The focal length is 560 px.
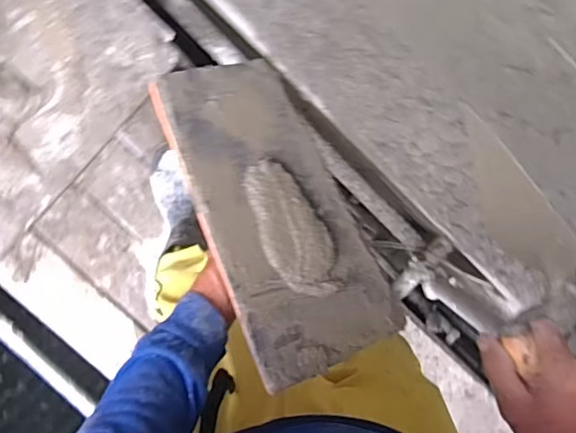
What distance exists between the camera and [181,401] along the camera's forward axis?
0.454 metres

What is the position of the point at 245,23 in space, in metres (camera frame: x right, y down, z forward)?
(-0.109, -0.492, 1.413)

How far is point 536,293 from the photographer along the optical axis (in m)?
1.402

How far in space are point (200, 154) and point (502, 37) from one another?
52.5cm

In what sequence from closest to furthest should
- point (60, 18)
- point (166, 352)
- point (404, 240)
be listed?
point (166, 352)
point (60, 18)
point (404, 240)

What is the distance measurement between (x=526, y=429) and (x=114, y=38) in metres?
1.173

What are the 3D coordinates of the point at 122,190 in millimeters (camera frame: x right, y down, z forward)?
(-408, -65, 1355)

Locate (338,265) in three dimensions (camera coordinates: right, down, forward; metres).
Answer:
(0.048, 0.047, 0.529)

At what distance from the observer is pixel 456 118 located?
1.299 meters

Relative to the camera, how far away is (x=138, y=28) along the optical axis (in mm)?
1273

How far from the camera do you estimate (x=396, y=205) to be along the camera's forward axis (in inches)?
61.39

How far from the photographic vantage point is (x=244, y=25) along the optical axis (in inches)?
55.99

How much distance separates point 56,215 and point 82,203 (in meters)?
0.072

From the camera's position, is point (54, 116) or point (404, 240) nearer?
point (54, 116)

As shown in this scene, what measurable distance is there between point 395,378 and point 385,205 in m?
0.832

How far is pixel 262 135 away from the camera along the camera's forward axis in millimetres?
557

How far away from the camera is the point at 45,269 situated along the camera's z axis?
1.363 meters

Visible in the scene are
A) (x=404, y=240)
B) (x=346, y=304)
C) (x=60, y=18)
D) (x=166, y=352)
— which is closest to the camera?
(x=166, y=352)

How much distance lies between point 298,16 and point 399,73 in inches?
10.71

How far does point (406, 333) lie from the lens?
1442 millimetres

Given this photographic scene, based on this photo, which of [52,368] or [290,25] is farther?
[52,368]

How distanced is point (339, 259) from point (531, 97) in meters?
0.578

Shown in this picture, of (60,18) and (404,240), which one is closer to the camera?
(60,18)
